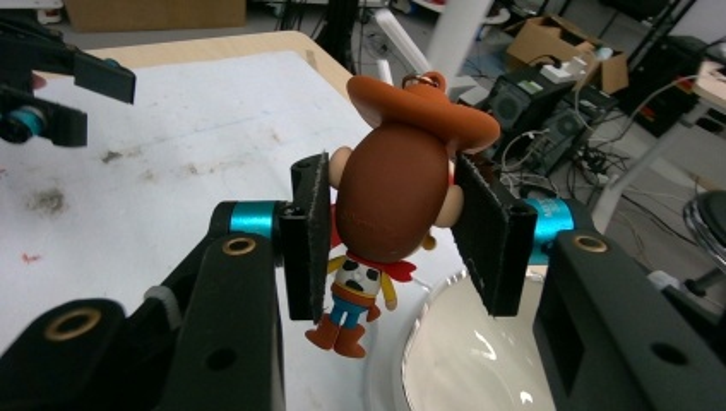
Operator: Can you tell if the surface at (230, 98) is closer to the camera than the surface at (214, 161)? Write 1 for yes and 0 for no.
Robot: 0
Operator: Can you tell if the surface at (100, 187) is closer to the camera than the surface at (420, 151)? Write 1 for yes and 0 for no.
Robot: 0
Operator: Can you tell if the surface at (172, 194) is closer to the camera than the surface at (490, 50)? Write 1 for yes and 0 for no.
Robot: 1
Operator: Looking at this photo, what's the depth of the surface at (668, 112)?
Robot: 83.8 inches
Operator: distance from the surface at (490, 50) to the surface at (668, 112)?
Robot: 43.1 inches
